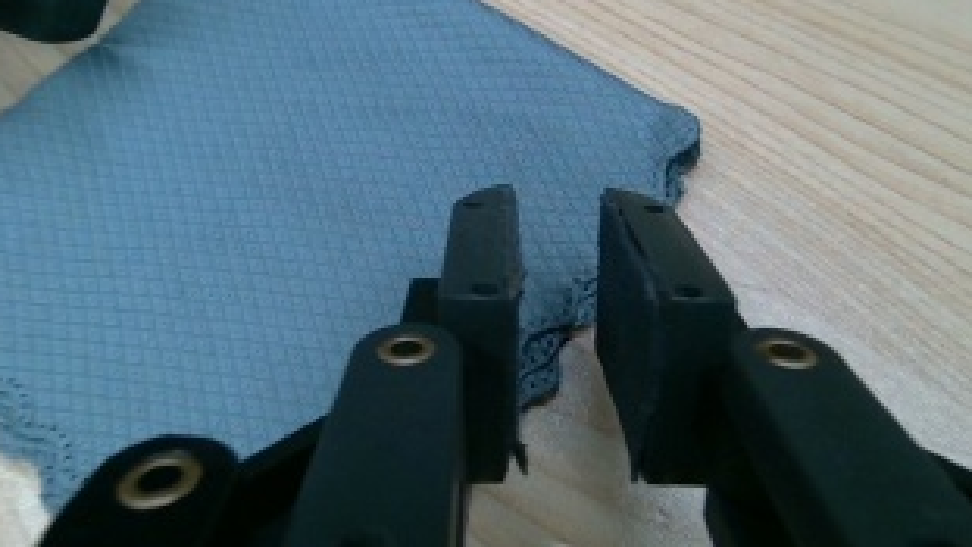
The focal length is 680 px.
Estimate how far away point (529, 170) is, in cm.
13.2
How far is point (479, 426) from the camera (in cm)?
7.1
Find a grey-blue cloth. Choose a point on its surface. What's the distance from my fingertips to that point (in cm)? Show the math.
Where the fingertips would meet: pixel (555, 264), depth ~ 11.2 cm
Grey-blue cloth: pixel (142, 257), depth ~ 12.9 cm
Forward = object depth - fingertip depth = 12.9 - 11.2 = 1.7 cm
Right of the fingertips ~ -7.7 cm
Down from the fingertips ~ 0.0 cm
Total distance = sqrt(forward**2 + right**2 + down**2) = sqrt(1.7**2 + (-7.7)**2 + 0.0**2) = 7.9 cm
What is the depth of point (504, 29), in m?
0.15
